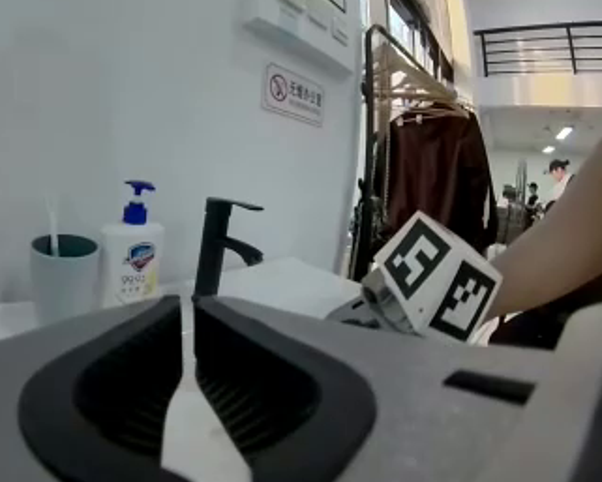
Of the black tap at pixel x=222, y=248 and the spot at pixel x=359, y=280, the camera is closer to the black tap at pixel x=222, y=248.
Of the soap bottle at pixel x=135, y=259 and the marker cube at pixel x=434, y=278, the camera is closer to the marker cube.
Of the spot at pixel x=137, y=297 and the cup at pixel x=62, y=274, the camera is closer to the cup at pixel x=62, y=274.
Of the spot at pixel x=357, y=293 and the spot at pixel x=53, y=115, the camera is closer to the spot at pixel x=53, y=115.
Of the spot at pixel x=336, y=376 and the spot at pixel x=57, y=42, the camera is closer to the spot at pixel x=336, y=376.
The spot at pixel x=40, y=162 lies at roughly 26.1 centimeters from the camera.
